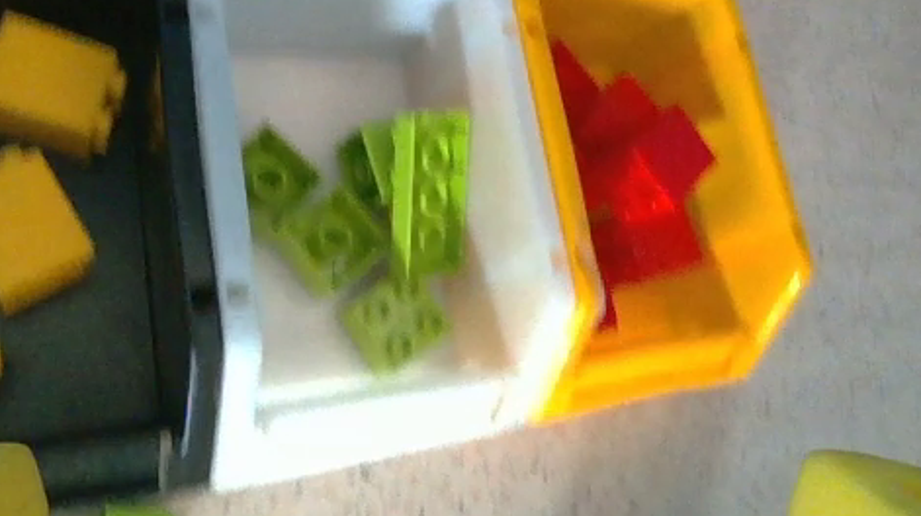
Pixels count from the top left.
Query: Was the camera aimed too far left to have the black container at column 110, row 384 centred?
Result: No.
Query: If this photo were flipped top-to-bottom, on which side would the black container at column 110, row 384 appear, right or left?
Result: Left.
